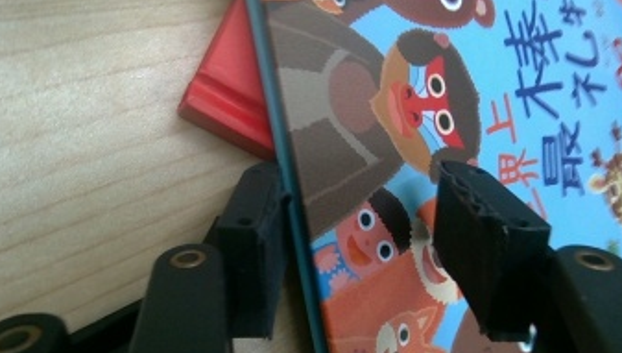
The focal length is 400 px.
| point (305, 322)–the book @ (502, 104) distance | 0.09 m |
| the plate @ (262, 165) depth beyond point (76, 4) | Can't see any plate |
